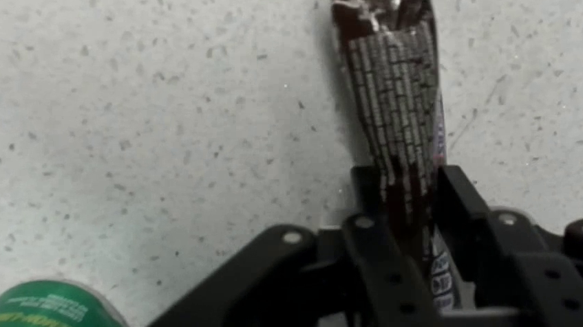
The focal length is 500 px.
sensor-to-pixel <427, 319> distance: 84 millimetres
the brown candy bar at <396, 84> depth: 138 millimetres
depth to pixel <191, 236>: 197 millimetres
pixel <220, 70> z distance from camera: 175 millimetres
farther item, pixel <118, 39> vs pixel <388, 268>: pixel <118, 39>
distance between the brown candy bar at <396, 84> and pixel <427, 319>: 72 millimetres
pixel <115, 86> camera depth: 178 millimetres
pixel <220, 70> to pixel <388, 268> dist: 101 millimetres
